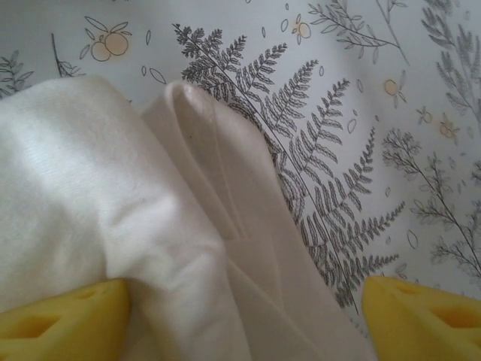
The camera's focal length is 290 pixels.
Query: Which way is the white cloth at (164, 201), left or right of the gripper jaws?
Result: left
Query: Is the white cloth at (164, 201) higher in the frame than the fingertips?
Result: yes
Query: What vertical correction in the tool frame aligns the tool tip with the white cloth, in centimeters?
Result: 2.3cm up
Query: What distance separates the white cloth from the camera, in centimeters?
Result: approximately 10.1cm
